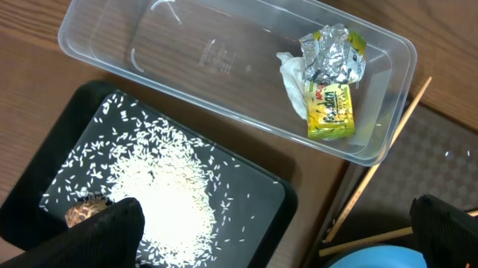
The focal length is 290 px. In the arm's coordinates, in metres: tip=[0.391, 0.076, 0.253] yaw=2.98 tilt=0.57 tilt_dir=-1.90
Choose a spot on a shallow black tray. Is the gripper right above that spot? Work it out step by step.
Shallow black tray: at (27, 225)
Going straight down, the gripper lands at: (254, 161)
Offset right in the picture ≈ -0.249 m
Offset up in the picture ≈ -0.074 m
Picture right, in the arm's axes = (cos(yaw), sin(yaw)) = (cos(2.98), sin(2.98)) = (-0.987, 0.161)
Picture up, in the arm's axes = (-sin(yaw), cos(yaw)) = (-0.161, -0.987)
Move = offset right × picture right + offset up × picture up = -0.249 × (-0.987, 0.161) + (-0.074) × (-0.161, -0.987) = (0.258, 0.033) m
Goal = tip + move = (0.391, 0.076) + (0.258, 0.033) = (0.649, 0.109) m
Length of the move = √(0.258² + 0.033²) = 0.260 m
Lined up (within 0.02 m)? 0.260 ≥ 0.02, so no
